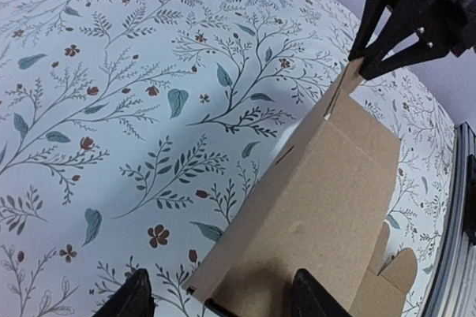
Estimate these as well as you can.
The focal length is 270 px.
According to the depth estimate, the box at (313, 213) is 112mm from the camera.
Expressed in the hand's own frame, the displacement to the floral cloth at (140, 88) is 76mm left, 35mm up and 175mm forward.
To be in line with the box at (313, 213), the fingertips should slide 41mm right.
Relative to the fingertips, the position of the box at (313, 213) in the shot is higher.
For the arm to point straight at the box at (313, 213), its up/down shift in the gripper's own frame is 12mm up.
